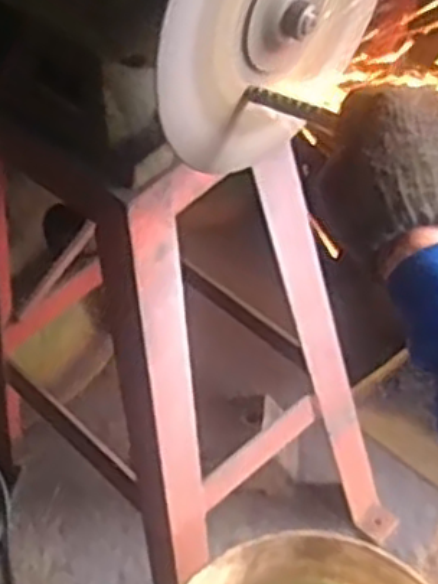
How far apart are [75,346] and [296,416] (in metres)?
0.42

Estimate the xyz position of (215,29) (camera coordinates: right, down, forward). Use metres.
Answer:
(-0.003, -0.156, 0.542)

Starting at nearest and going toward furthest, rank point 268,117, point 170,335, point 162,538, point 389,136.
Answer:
1. point 389,136
2. point 268,117
3. point 170,335
4. point 162,538

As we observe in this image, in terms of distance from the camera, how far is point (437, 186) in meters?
0.48

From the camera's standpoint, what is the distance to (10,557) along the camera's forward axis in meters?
1.22

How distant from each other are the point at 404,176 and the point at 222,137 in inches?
6.01

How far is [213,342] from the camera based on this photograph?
4.040 ft

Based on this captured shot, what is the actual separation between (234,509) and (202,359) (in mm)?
214

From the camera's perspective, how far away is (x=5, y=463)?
128.2 cm

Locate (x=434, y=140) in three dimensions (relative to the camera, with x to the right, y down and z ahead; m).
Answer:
(0.113, -0.080, 0.490)

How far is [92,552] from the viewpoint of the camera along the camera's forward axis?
1245 mm

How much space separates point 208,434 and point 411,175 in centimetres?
83.8

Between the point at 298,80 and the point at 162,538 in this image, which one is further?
the point at 162,538

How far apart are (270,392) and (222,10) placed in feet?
2.54

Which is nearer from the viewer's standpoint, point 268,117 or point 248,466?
point 268,117

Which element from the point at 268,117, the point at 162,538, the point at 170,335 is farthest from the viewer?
the point at 162,538

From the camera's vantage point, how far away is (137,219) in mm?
708

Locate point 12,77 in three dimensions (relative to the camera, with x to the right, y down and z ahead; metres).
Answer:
(-0.183, -0.190, 0.788)

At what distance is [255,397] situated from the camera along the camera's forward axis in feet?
4.11

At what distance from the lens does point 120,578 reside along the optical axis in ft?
3.93

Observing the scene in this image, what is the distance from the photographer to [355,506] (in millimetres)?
1214

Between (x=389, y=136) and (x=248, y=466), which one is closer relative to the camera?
(x=389, y=136)

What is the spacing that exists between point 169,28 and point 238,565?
58.3 centimetres
